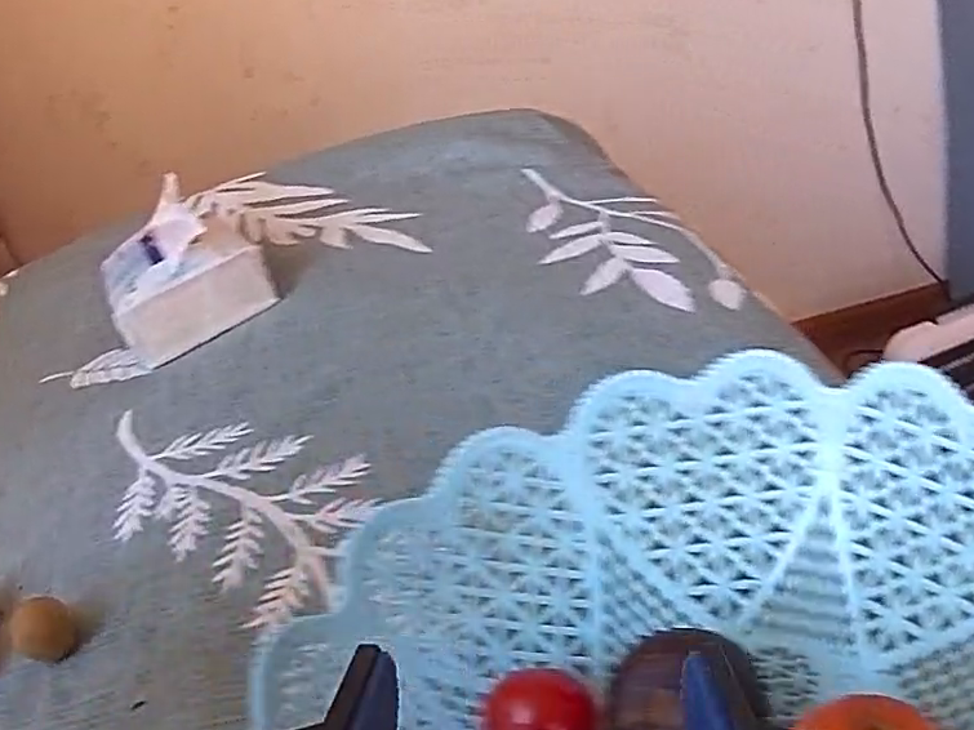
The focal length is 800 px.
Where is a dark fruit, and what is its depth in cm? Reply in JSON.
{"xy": [650, 715], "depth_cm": 17.7}
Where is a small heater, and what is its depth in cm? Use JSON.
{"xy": [960, 345], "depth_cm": 115.2}
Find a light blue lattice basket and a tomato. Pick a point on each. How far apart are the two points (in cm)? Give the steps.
Light blue lattice basket: pixel (862, 499), depth: about 20.5 cm
Tomato: pixel (541, 715), depth: about 18.7 cm
Difference in the image plane: about 10.2 cm
Depth difference = 20.5 - 18.7 = 1.8 cm
Straight-line distance = sqrt(difference in the image plane^2 + depth difference^2) = sqrt(10.2^2 + 1.8^2) = 10.4 cm
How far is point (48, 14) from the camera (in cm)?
91.2
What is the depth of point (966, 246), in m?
1.39
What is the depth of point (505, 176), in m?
0.53
